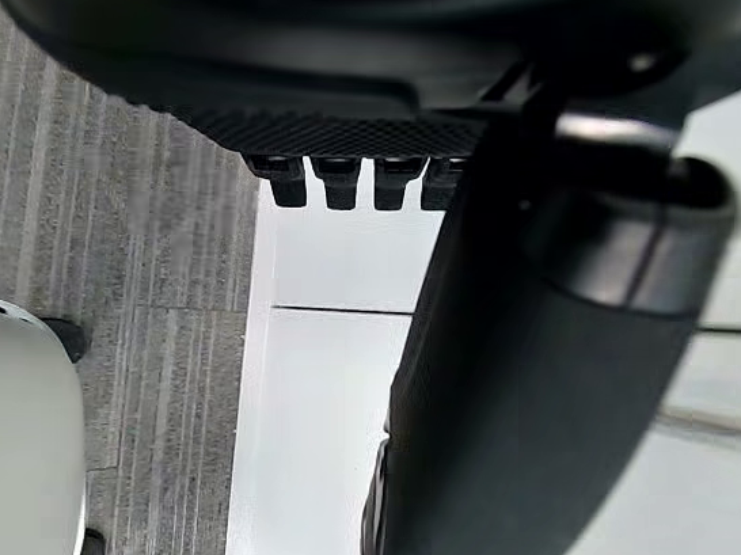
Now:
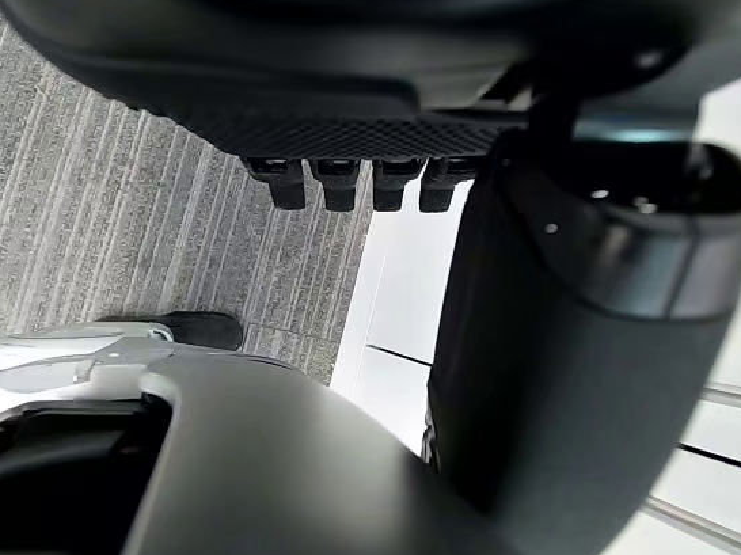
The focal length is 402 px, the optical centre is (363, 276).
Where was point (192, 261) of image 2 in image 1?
[47, 244]
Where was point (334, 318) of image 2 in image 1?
[236, 287]
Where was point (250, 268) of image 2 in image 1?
[124, 244]
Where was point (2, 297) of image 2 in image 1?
out of view
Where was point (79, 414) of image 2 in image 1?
out of view
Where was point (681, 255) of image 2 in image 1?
moved
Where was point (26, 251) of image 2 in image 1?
out of view
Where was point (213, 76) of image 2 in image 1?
on the gripper
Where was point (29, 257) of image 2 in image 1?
out of view
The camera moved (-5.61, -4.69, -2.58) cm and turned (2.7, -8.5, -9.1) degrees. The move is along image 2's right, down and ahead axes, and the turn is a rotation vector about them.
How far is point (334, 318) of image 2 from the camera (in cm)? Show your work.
In image 1: (236, 287)
Lens distortion: small
With the camera's turn undone = (236, 287) rotated by (-2.7, 8.5, 9.1) degrees = (297, 290)
Parallax in x = 297 − 334 = -37 px
Pixels from centre = 297 − 363 = -66 px
Depth = (focal length × move right − pixels from centre × move ahead) / parallax = (402 × (-5.61) − (-66) × (-2.58)) / (-37) = (-2255.22 − 170.28) / (-37) = -2425.5 / (-37) = 65.6 cm
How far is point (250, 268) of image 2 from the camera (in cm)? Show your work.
In image 1: (124, 244)
Lens distortion: small
With the camera's turn undone = (124, 244) rotated by (-2.7, 8.5, 9.1) degrees = (205, 234)
Parallax in x = 205 − 250 = -45 px
Pixels from centre = 205 − 363 = -158 px
Depth = (focal length × move right − pixels from centre × move ahead) / parallax = (402 × (-5.61) − (-158) × (-2.58)) / (-45) = (-2255.22 − 407.64) / (-45) = -2662.86 / (-45) = 59.2 cm
